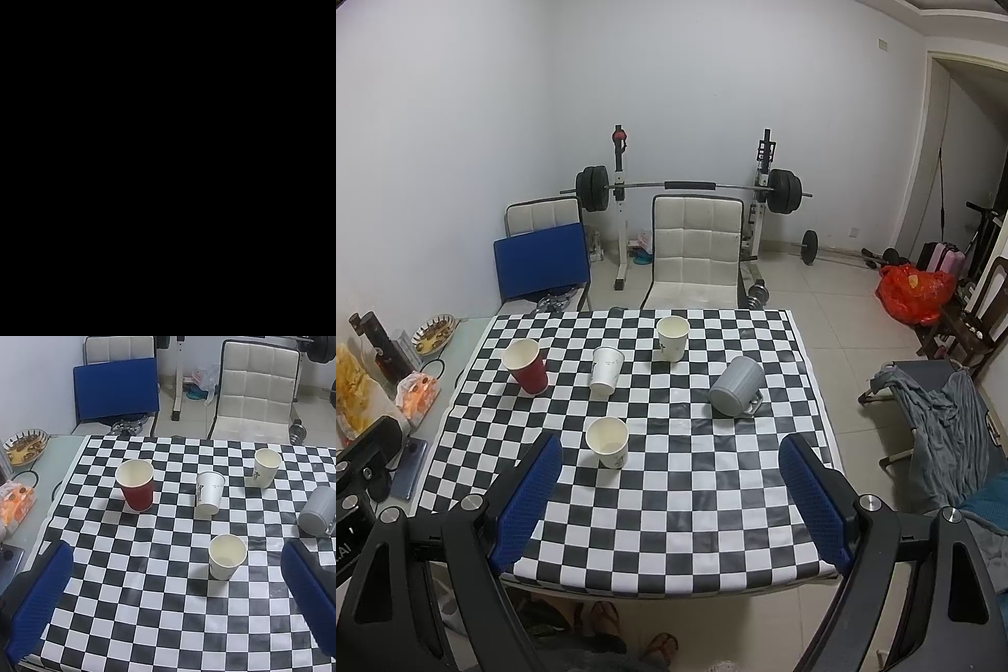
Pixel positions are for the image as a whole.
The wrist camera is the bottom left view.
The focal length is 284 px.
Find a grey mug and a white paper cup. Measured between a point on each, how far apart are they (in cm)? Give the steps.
Grey mug: at (319, 510), depth ≈ 59.9 cm
White paper cup: at (210, 493), depth ≈ 67.4 cm
Offset in the image plane ≈ 25.8 cm
Depth offset = 67.4 - 59.9 = 7.5 cm
Total distance = √(offset in the image plane² + depth offset²) = √(25.8² + 7.5²) = 26.9 cm
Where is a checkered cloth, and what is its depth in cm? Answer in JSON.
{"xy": [163, 630], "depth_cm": 48.7}
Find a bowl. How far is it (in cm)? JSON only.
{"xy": [26, 444], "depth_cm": 87.9}
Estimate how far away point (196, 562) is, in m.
0.60
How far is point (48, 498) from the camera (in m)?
0.74
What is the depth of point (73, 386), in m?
1.43
